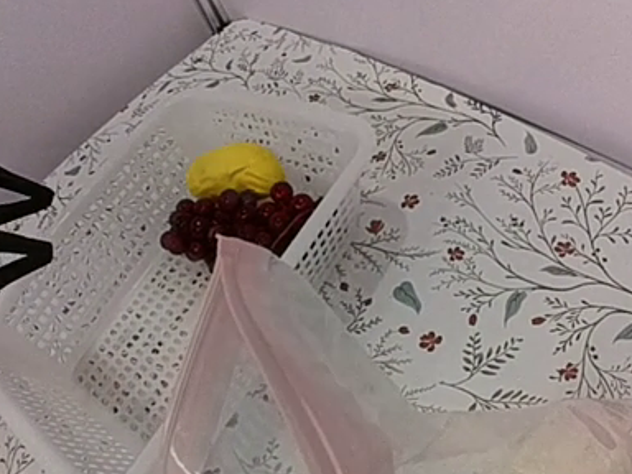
A string stretched from the point at (417, 285) to the point at (323, 17) would measure 40 cm.
A string stretched from the point at (608, 7) to the point at (461, 244) would measure 23 cm.
A string stretched from the point at (46, 127) to the point at (147, 81) would measure 18 cm.
Relative to the camera, the point at (323, 17) sits at a depth of 68 cm.
Between the point at (46, 127) and the point at (461, 244), the one more in the foreground is the point at (461, 244).
